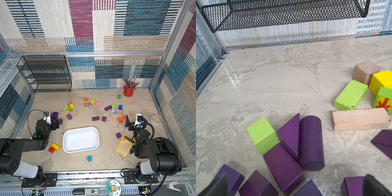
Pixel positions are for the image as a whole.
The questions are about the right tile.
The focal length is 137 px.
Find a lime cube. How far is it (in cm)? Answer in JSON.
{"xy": [262, 135], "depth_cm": 17.6}
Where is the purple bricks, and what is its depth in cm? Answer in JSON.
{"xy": [287, 168], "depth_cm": 15.5}
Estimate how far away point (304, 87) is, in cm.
26.8
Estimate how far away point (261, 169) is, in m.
0.178
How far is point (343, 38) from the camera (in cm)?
39.4
